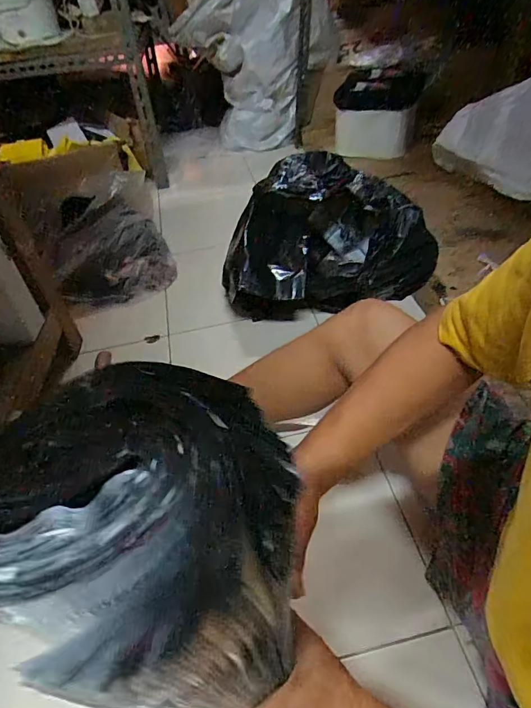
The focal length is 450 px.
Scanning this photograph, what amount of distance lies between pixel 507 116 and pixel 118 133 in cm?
105.8

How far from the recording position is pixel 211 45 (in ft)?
4.39

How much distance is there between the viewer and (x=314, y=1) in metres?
1.38

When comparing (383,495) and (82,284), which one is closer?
(383,495)

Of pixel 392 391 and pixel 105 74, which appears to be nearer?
pixel 392 391

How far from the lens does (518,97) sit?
990 mm

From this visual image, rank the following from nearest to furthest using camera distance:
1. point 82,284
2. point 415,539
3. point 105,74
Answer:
1. point 415,539
2. point 82,284
3. point 105,74

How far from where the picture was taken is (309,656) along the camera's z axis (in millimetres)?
387

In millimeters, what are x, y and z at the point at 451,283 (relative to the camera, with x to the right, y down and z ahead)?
(398, -151, 949)

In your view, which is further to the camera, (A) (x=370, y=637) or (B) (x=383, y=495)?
(B) (x=383, y=495)

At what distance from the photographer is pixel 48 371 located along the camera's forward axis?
760 millimetres

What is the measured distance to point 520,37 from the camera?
120.6 centimetres

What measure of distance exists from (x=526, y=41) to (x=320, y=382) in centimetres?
127.3

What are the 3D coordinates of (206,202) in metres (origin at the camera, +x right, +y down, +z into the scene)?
(-0.185, -0.478, 1.399)

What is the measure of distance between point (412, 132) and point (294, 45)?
46.9 centimetres

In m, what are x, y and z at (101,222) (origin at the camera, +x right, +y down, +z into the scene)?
(-0.390, -0.315, 1.060)

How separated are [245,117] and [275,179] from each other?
0.70 m

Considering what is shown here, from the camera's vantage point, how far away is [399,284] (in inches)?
34.76

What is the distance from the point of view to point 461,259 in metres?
1.01

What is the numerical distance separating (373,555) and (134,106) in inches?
52.58

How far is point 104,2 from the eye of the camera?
3.865ft

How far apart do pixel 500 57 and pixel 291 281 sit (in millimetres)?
1007

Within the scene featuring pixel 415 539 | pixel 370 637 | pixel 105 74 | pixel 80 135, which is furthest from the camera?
pixel 80 135
